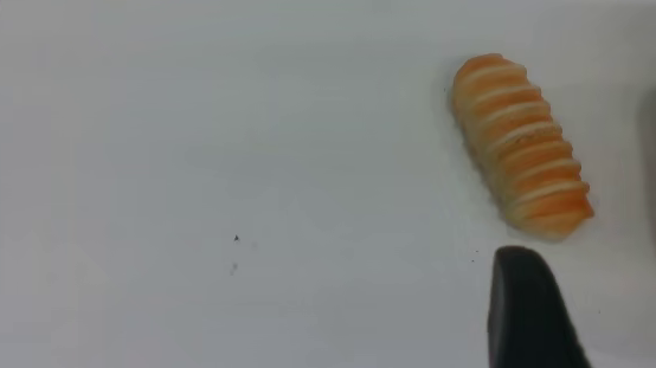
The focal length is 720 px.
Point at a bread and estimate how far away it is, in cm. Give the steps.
Location: (518, 147)
Edge pixels: (472, 59), (567, 235)
Apparent size = sqrt((567 - 472)**2 + (235 - 59)**2) = 200 px
Physical size ~ 14.5 cm
Depth = focal length * physical size / apparent size = 720 * 14.5 / 200 = 52.2 cm
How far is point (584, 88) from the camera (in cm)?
57.0
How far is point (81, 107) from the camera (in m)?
0.552
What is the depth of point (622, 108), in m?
0.563
